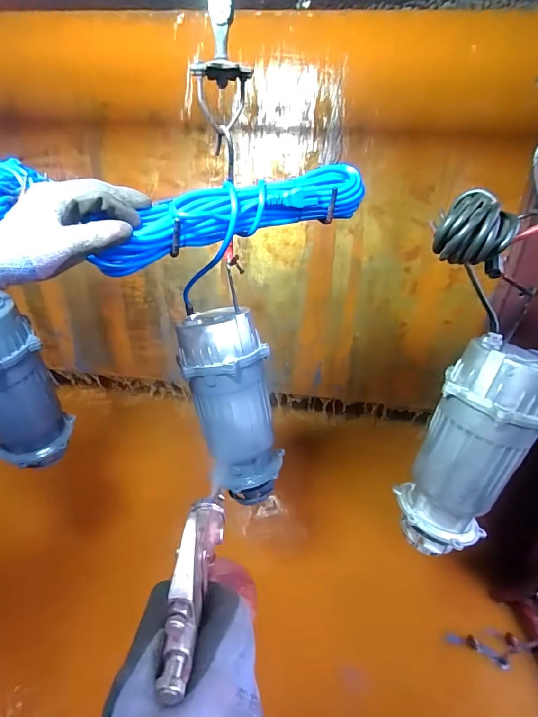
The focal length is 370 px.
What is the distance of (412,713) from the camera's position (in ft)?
2.64

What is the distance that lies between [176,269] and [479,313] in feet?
3.46

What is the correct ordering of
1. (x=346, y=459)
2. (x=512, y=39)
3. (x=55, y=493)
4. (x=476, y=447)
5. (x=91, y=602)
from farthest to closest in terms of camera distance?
(x=346, y=459)
(x=55, y=493)
(x=91, y=602)
(x=512, y=39)
(x=476, y=447)

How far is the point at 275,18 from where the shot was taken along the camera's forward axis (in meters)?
0.99

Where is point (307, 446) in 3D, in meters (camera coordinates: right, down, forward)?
(0.173, 0.398, 1.698)

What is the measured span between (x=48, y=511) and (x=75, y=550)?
0.644 ft

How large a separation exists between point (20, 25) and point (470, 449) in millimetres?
1632

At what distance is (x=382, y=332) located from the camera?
4.403 feet

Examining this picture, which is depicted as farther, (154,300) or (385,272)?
(154,300)

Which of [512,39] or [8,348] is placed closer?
[8,348]

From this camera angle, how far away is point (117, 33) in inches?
43.23

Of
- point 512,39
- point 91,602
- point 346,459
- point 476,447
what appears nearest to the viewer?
point 476,447

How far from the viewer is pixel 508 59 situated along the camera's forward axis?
3.106ft

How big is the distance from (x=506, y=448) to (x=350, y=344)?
0.86 meters

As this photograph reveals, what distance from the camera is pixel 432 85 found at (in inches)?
40.68

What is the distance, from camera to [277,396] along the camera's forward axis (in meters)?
1.64

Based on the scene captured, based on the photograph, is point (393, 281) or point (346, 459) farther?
point (346, 459)

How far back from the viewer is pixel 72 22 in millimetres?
1088

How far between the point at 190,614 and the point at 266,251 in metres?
1.17

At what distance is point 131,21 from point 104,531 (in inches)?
61.92

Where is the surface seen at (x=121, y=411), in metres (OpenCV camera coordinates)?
(-0.705, 0.255, 1.790)

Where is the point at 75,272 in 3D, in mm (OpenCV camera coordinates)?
(-703, -312, 1357)

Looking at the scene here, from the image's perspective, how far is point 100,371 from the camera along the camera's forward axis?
1616mm
